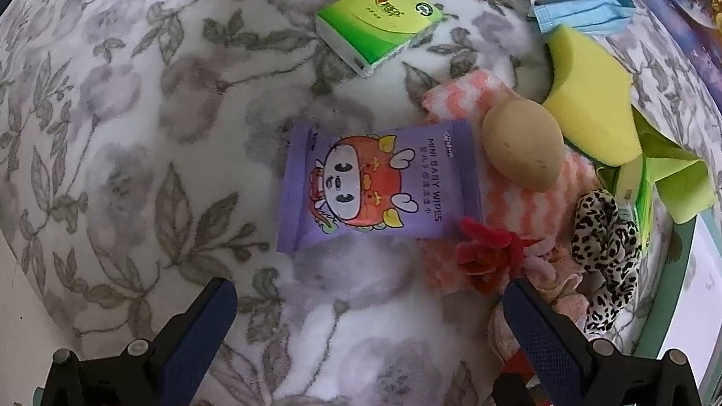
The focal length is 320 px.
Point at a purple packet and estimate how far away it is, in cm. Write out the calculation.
Position in the image: (410, 181)
Edges: (283, 187), (478, 184)
Size in pixels = √((478 − 283)² + (187 − 184)²) = 195 px
Actual size ≈ 9.6 cm
Depth = focal length × actual size ÷ size in pixels = 320 × 9.6 ÷ 195 = 15.8 cm
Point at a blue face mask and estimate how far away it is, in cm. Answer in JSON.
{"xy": [581, 3], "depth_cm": 15.9}
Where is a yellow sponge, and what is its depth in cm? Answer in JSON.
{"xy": [590, 100], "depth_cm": 15.0}
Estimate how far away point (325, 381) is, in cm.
14.8
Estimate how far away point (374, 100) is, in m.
0.176
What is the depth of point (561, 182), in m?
0.158
